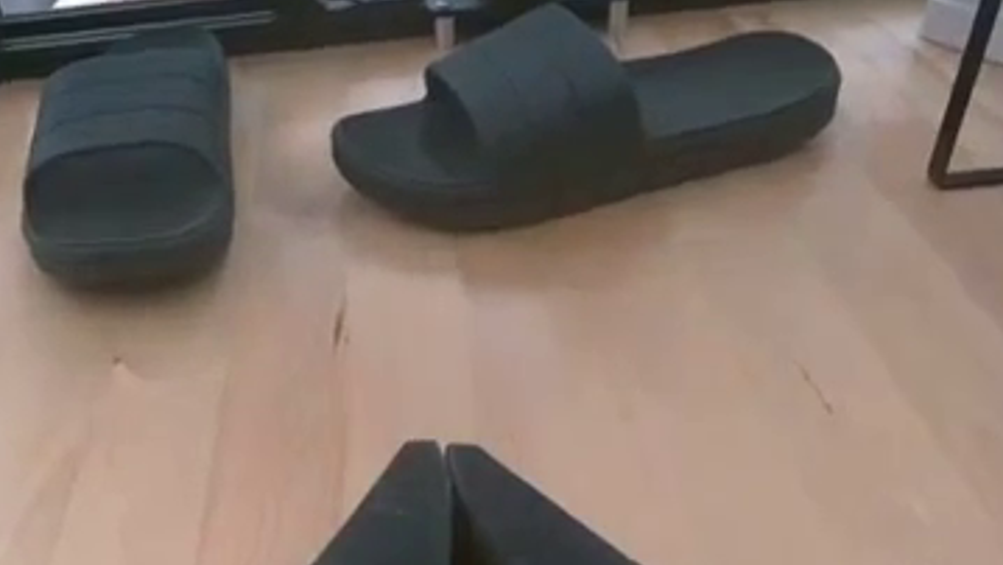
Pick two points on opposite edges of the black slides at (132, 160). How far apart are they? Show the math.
True size ~ 8.9 cm
Endpoints: (26, 160), (230, 160)
Apparent size = 230 - 26 = 204 px
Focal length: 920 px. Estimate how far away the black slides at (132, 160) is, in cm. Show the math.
Depth = focal length * true size / apparent size = 920 * 8.9 / 204 = 40.1 cm
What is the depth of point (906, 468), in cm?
28.0
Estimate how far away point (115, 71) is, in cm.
42.9
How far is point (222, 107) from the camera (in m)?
0.439
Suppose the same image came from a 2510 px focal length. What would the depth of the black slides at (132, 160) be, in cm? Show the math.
Depth = focal length * true size / apparent size = 2510 * 8.9 / 204 = 109.5 cm
